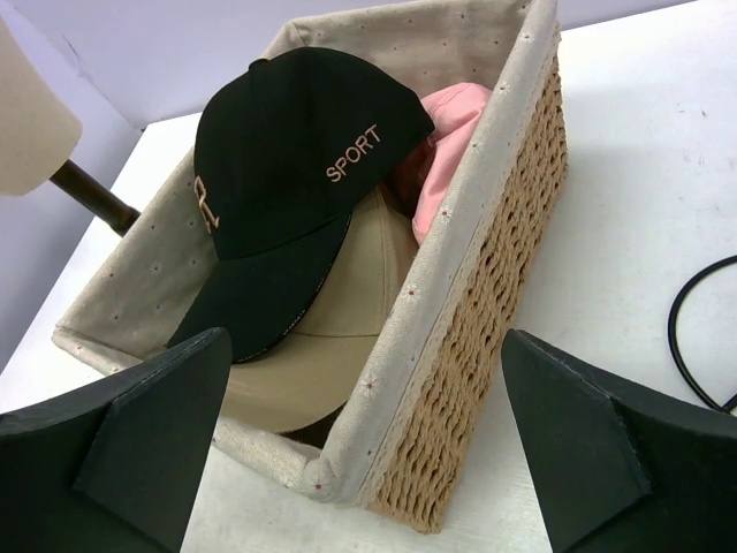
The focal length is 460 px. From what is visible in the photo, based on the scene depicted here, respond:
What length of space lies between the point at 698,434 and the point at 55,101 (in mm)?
495

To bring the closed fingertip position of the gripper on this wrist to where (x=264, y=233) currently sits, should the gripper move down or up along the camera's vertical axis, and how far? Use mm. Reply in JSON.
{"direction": "up", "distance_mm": 47}

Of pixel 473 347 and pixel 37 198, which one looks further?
pixel 37 198

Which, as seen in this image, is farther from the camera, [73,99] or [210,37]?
[73,99]

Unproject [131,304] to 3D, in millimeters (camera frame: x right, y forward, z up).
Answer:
(-182, 350, -23)

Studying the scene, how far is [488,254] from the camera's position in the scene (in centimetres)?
28.6

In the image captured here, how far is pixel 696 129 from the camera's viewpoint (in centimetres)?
40.4

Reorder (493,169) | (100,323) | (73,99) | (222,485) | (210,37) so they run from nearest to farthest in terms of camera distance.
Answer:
(493,169) → (100,323) → (222,485) → (210,37) → (73,99)

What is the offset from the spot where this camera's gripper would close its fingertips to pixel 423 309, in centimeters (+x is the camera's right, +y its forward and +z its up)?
(3.0, 6.9, 0.2)

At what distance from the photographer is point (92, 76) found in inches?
30.74

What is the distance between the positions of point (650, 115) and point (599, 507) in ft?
1.505

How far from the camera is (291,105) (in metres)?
0.291

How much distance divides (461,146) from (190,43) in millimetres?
573

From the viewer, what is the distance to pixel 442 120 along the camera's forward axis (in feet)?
1.048

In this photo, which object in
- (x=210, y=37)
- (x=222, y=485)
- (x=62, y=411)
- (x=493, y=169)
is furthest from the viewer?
(x=210, y=37)

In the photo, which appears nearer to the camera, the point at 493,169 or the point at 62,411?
the point at 62,411

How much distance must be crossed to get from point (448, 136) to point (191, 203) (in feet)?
0.712

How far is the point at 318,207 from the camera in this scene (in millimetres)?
300

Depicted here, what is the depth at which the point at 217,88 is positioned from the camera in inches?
29.41

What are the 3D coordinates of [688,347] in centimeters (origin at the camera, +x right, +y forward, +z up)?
(22.8, 31.8, -5.1)

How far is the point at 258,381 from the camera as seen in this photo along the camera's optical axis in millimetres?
282

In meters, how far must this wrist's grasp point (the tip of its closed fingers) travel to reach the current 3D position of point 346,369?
0.161

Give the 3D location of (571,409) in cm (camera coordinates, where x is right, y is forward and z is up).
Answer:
(4.4, 9.7, -2.9)

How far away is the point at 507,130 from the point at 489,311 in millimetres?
121

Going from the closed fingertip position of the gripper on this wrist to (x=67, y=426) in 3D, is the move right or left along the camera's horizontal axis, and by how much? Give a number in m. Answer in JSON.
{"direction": "left", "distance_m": 0.045}

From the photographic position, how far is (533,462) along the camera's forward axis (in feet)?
0.393

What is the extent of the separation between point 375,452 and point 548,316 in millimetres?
221
